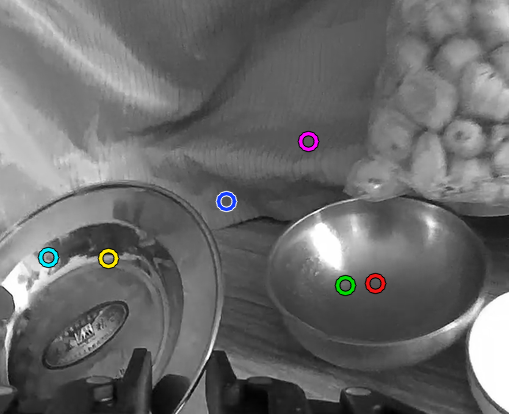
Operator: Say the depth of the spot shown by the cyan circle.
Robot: approx. 20.2 cm
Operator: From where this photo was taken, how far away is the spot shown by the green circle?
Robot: approx. 27.0 cm
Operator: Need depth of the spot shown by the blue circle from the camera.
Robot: approx. 37.9 cm
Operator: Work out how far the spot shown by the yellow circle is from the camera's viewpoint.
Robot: approx. 19.7 cm
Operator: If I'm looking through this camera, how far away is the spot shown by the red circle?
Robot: approx. 26.5 cm
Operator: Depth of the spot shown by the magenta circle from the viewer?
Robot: approx. 33.5 cm
